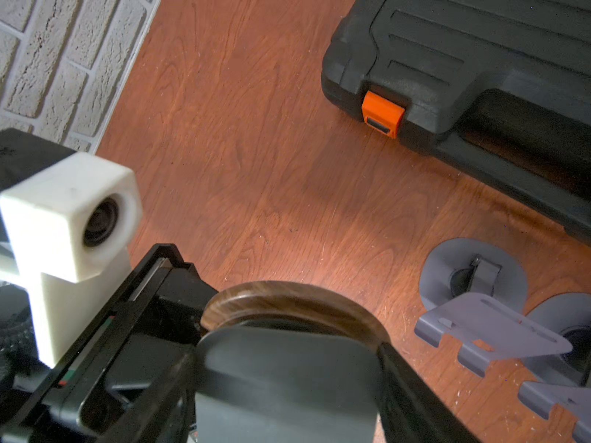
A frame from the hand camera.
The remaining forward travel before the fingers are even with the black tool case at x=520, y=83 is 12.7 centimeters.
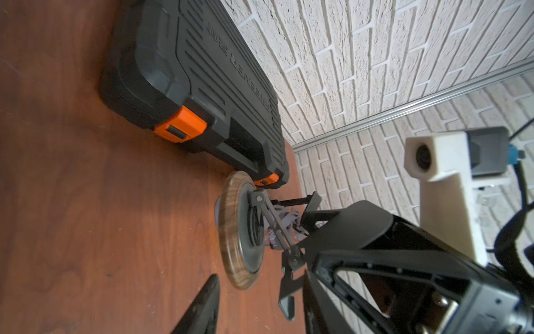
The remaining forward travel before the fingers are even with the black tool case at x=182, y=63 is 16.4 centimeters.
